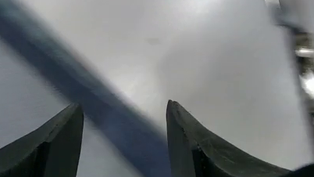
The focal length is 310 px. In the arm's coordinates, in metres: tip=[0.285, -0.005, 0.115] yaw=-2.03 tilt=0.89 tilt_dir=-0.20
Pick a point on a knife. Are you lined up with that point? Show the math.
Knife: pixel (302, 49)
Spot straight below the gripper: (164, 92)
Error right in the image ≈ 0.094 m
Error up in the image ≈ 0.030 m
Image right, in the arm's axes = (cos(yaw), sin(yaw)) = (cos(-2.03), sin(-2.03)) = (-0.443, -0.896)
Image up, in the arm's axes = (-sin(yaw), cos(yaw)) = (0.896, -0.443)
Move = error right × image right + error up × image up = 0.094 × (-0.443, -0.896) + 0.030 × (0.896, -0.443) = (-0.015, -0.098) m
Target = tip + move = (0.285, -0.005) + (-0.015, -0.098) = (0.270, -0.103) m
Length of the move = √((-0.015)² + (-0.098)²) = 0.099 m
Lined up (within 0.02 m)? 0.099 ≥ 0.02, so no
